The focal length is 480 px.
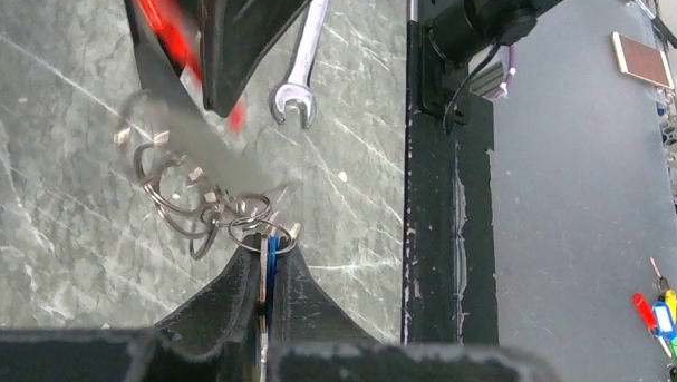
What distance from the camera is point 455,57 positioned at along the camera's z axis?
0.56 m

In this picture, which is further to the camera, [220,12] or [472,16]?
[472,16]

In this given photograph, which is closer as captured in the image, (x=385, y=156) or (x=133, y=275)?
(x=133, y=275)

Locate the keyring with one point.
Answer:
(171, 174)

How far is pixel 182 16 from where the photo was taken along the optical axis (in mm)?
190

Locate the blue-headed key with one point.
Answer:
[271,253]

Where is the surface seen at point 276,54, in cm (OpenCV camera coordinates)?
(-6.1, -13.2, 46.0)

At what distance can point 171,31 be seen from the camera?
18.5 centimetres

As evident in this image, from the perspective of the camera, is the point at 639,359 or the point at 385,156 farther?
the point at 639,359

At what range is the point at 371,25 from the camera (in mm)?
539

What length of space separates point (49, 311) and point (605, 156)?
27.78 inches

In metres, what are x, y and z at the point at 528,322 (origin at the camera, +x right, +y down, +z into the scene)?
(0.202, 0.141, 0.535)

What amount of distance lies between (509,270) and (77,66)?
0.47 m

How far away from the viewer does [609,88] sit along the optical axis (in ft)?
2.52

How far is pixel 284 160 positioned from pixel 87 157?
0.17 m

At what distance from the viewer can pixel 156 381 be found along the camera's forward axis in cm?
3.4

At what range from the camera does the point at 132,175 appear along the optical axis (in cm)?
35.8

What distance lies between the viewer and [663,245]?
72.0 cm

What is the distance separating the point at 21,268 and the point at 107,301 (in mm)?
60
